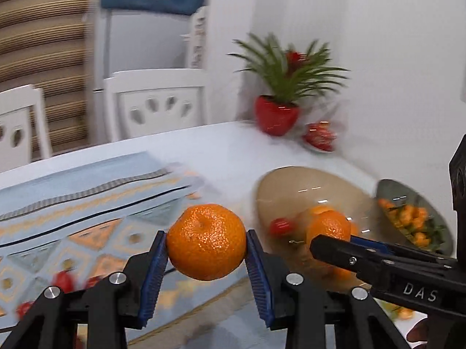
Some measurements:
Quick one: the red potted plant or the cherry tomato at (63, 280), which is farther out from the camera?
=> The red potted plant
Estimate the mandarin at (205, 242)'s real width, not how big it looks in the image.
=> 4 cm
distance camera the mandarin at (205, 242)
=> 10 cm
